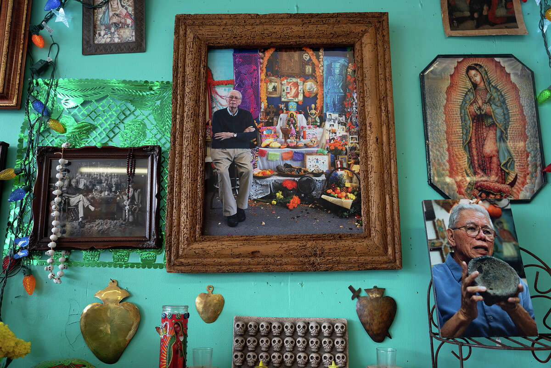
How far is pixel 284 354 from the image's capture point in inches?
48.1

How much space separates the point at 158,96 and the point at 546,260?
1.47 metres

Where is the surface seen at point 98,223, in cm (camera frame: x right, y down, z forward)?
(-61, 14, 134)

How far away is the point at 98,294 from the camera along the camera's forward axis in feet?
4.28

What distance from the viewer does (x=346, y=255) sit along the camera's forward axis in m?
1.29

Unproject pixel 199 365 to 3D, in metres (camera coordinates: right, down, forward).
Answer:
(-0.23, 0.54, 1.16)

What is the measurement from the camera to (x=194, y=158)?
1.34 meters

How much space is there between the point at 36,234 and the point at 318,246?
97 cm

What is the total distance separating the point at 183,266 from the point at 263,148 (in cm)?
49

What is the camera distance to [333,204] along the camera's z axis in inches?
52.8

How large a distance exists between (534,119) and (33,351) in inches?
75.5

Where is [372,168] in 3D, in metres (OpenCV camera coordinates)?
(0.33, -0.05, 1.34)

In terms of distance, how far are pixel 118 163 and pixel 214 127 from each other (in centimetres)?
36

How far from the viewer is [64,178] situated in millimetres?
1368

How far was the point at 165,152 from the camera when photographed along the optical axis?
1393 mm

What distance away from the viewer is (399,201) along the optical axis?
1352 millimetres

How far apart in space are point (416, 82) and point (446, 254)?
0.65 meters

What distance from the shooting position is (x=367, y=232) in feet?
4.31
